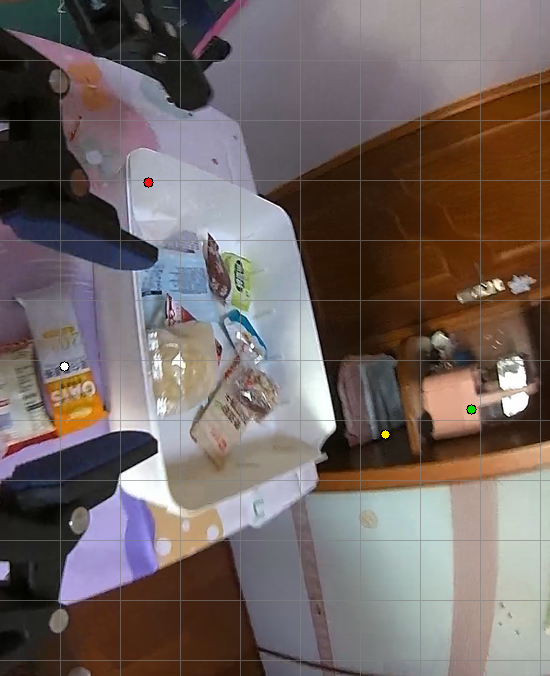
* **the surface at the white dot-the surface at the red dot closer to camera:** surface at the white dot
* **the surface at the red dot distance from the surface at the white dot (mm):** 203
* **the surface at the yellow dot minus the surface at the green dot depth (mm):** 348
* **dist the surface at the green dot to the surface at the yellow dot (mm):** 401
